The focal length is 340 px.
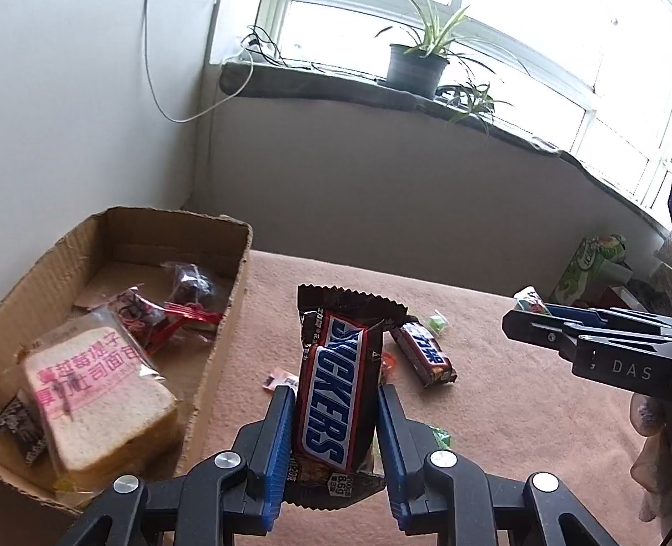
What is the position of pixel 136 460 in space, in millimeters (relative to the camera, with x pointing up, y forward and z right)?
(-97, 139, -107)

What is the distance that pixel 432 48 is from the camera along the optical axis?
646 millimetres

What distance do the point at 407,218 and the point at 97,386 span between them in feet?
2.499

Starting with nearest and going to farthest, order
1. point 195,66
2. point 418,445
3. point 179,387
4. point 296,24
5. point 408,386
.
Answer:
point 418,445 → point 179,387 → point 408,386 → point 195,66 → point 296,24

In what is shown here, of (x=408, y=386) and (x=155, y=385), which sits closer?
(x=155, y=385)

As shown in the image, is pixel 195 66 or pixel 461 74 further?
pixel 461 74

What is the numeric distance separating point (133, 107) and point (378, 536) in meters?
0.555

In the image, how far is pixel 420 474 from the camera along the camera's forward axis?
7.0 cm

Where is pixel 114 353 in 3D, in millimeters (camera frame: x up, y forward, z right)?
(-46, 172, -135)

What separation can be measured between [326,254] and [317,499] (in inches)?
30.81

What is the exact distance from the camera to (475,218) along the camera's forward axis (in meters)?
0.824

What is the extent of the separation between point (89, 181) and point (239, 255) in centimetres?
23.3

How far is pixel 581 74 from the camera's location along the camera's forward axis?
1.215m

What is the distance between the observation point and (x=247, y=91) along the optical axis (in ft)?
2.108

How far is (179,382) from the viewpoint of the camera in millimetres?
216

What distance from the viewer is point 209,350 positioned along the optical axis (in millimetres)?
247

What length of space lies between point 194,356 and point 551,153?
2.954 feet

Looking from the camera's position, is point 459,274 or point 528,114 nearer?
point 459,274

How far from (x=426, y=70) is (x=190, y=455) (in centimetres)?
82.6

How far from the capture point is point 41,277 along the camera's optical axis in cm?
20.1

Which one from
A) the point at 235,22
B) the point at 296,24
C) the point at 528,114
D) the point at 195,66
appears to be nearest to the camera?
the point at 195,66

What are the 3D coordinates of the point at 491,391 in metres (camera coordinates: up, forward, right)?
(-0.107, 0.280, 0.145)

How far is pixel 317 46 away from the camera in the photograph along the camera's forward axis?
48.02 inches
